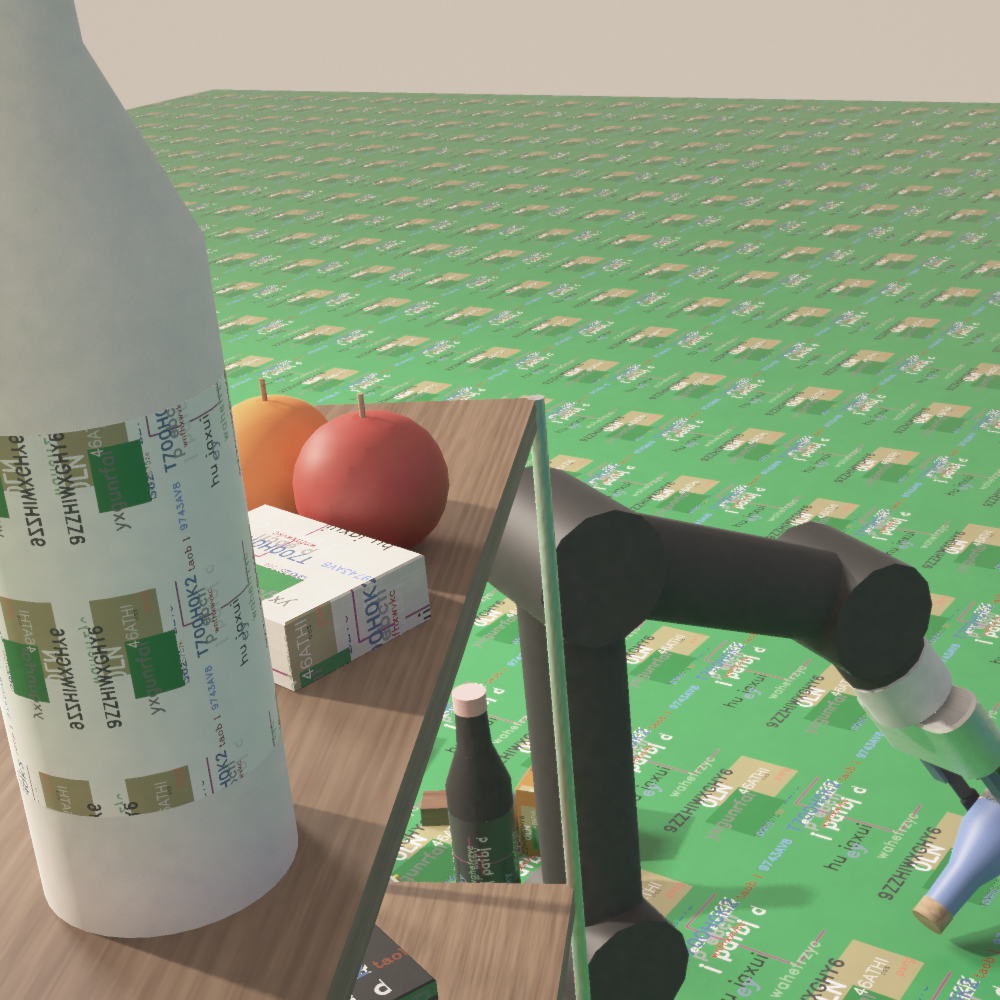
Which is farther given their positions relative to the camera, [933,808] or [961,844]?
[933,808]

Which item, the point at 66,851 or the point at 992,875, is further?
the point at 992,875

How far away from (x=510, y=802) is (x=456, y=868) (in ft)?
0.279

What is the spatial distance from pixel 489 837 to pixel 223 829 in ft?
3.307

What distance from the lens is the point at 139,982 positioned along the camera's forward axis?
16.85 inches

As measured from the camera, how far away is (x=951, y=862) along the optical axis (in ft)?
4.553

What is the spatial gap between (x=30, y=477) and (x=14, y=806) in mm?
166

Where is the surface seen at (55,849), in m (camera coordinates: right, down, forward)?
(-0.124, 0.097, 0.444)

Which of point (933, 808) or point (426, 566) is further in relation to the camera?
point (933, 808)

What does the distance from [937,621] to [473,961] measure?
117.3 cm

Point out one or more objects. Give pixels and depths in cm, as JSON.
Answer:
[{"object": "bottle", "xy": [480, 797], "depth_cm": 141.1}]

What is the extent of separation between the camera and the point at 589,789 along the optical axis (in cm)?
112.1

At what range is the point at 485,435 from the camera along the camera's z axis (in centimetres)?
80.3

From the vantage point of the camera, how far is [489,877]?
4.730ft

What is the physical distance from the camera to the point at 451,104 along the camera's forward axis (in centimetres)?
620.9

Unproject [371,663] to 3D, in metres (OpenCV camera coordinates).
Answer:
(-0.047, 0.060, 0.586)

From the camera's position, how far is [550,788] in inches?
44.57

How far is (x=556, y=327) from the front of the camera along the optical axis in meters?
3.248
